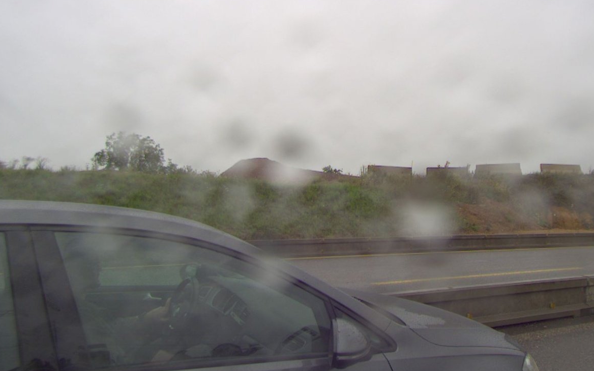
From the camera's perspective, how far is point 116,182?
65.4 ft

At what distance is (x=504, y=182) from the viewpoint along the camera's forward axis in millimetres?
33750

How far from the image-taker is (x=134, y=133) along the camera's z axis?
66409 mm

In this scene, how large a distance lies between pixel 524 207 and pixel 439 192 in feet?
22.9

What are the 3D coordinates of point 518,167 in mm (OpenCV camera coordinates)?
(16330, -1261, 36382)

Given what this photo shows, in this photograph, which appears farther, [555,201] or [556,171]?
[556,171]

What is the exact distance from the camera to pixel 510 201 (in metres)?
29.0

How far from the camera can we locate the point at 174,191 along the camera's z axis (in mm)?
20396

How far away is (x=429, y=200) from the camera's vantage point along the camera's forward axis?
25.8 metres

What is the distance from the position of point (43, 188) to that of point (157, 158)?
162 ft

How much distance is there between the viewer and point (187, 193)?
20497mm

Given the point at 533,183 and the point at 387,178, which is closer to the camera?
the point at 387,178

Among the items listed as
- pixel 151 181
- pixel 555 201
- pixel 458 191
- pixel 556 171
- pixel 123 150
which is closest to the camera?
pixel 151 181

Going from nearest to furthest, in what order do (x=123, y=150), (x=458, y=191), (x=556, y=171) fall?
(x=458, y=191) < (x=556, y=171) < (x=123, y=150)

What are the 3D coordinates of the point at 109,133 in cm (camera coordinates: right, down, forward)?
(-2405, -636, 6522)

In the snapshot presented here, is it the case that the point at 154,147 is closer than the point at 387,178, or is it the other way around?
the point at 387,178

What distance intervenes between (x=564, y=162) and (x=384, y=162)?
15311 mm

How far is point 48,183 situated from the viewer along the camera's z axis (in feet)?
61.1

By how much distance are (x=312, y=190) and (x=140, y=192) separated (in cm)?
785

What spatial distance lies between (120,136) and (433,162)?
4650 centimetres

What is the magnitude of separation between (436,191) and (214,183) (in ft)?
40.5

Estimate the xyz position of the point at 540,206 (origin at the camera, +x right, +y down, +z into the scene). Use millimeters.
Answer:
(16031, 1302, 32494)

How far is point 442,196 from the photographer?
1046 inches
